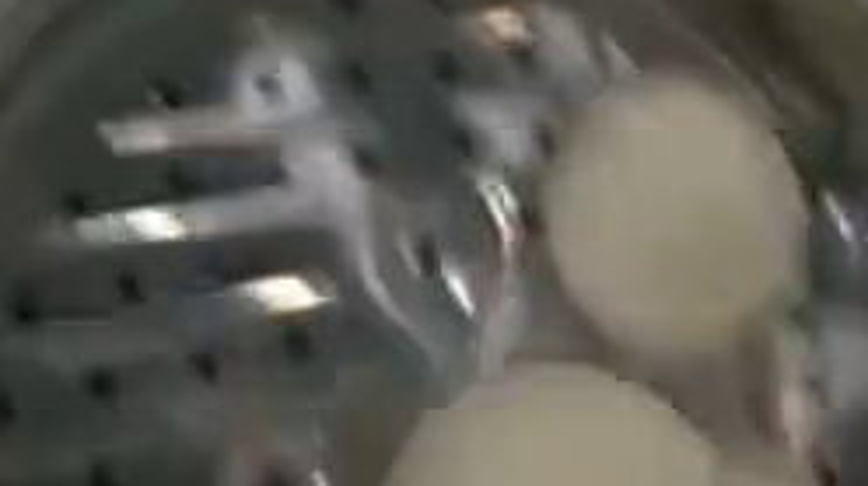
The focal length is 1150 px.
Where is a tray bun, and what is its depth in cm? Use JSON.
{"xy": [670, 208], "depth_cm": 29.6}
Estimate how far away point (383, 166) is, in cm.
31.0
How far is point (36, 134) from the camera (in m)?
0.272
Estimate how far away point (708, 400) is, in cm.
33.2
